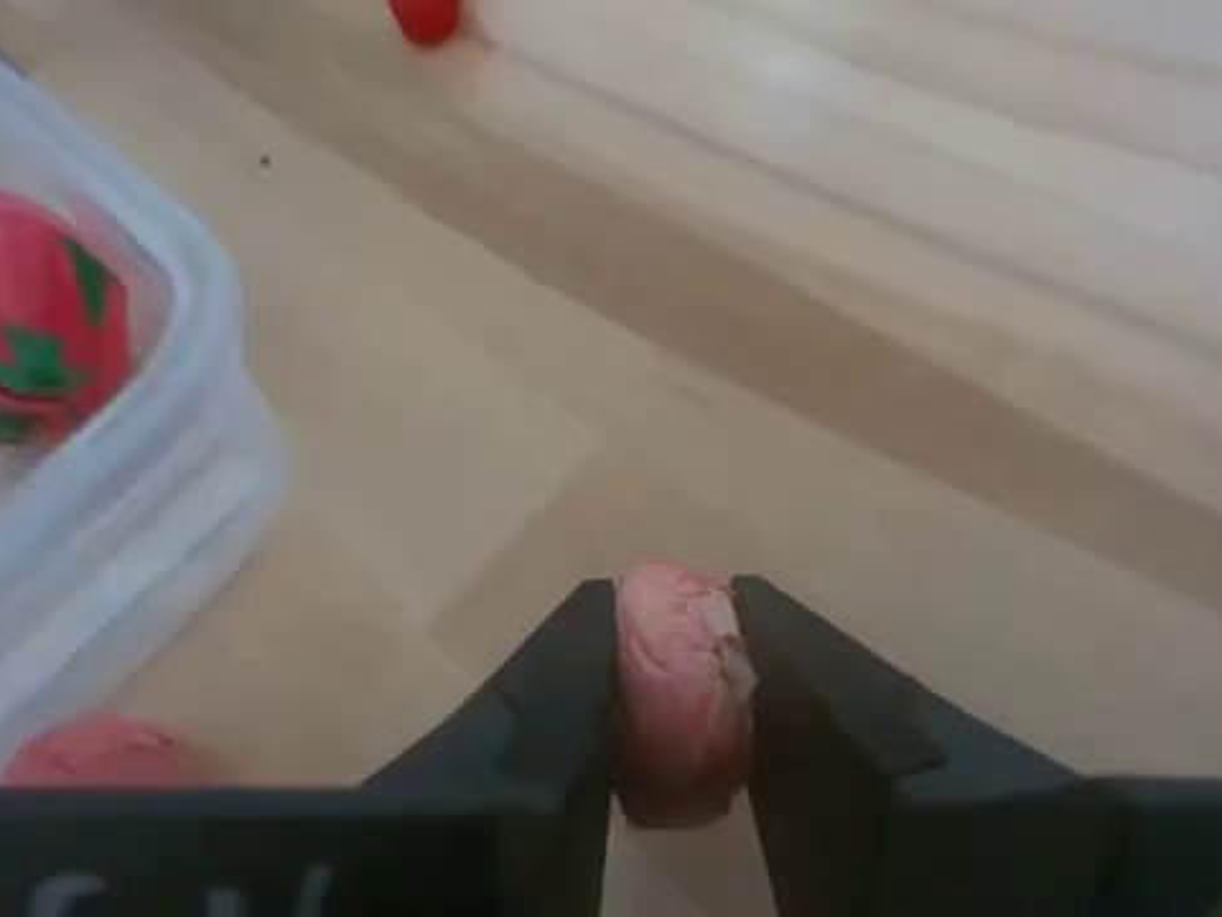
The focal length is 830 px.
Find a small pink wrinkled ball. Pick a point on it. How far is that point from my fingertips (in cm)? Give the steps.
Where the fingertips would meet: at (680, 605), depth ≈ 10.9 cm
Small pink wrinkled ball: at (688, 678), depth ≈ 8.8 cm
Forward = object depth - fingertip depth = 8.8 - 10.9 = -2.1 cm
Right of the fingertips ≈ -0.1 cm
Down from the fingertips ≈ 0.4 cm
Distance = sqrt(forward^2 + right^2 + down^2) = sqrt((-2.1)^2 + (-0.1)^2 + 0.4^2) = 2.1 cm
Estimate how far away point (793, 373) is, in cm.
15.0
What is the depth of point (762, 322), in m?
0.157
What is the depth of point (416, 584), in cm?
14.4
